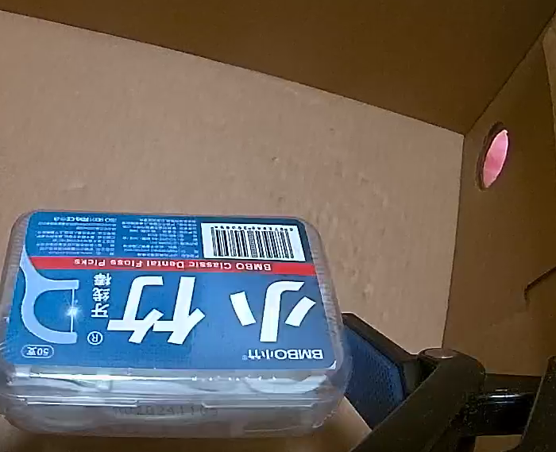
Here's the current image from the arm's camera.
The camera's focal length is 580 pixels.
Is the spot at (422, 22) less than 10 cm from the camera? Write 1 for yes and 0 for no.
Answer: 0
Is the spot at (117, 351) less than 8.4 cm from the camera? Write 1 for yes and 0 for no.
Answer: 0
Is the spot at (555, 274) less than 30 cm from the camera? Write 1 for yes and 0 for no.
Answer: 1
